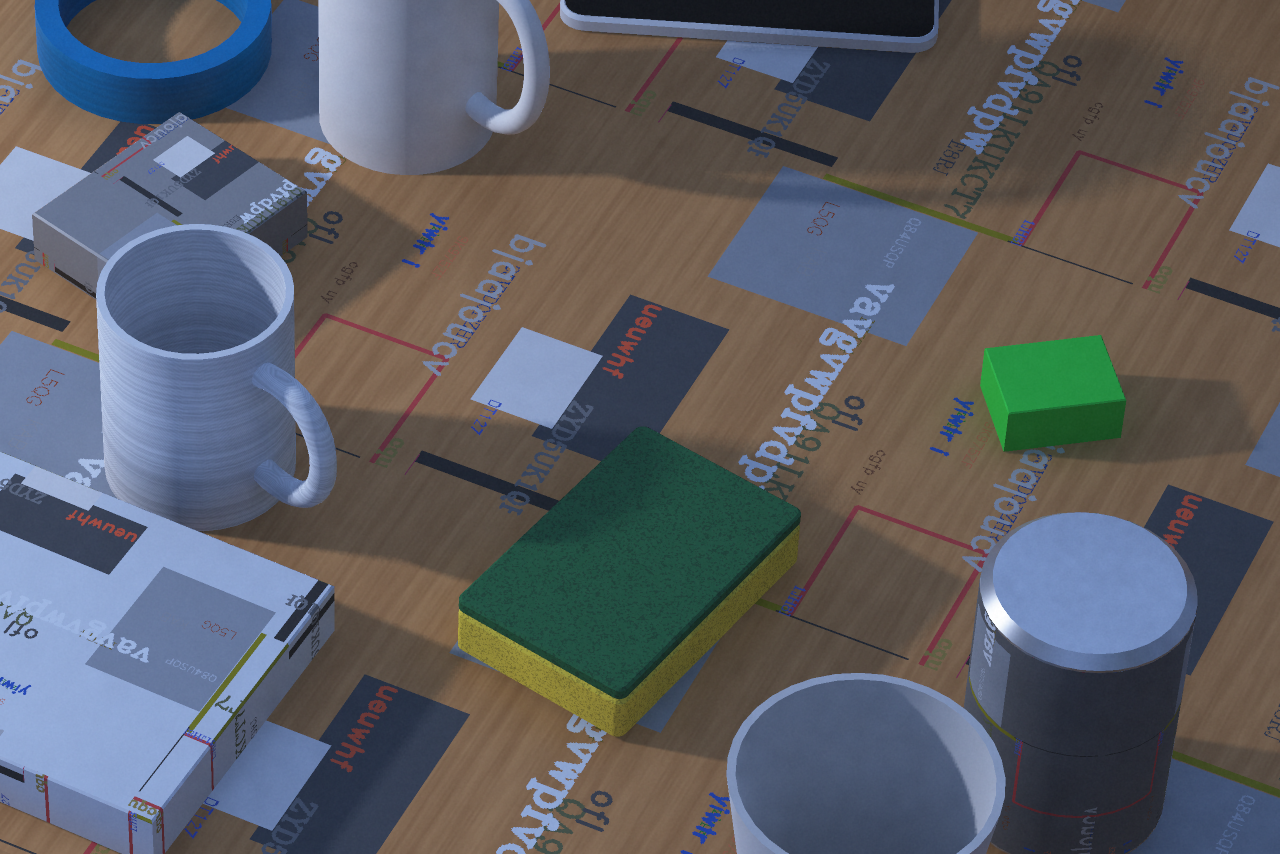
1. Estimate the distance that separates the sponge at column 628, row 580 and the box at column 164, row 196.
Somewhere around 0.27 m.
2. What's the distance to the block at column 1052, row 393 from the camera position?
Its depth is about 1.94 m.
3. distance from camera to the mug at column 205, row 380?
The camera is 1.84 m from the mug at column 205, row 380.
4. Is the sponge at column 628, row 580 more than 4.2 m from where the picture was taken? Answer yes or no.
no
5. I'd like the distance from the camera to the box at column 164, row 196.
1.99 m or so.
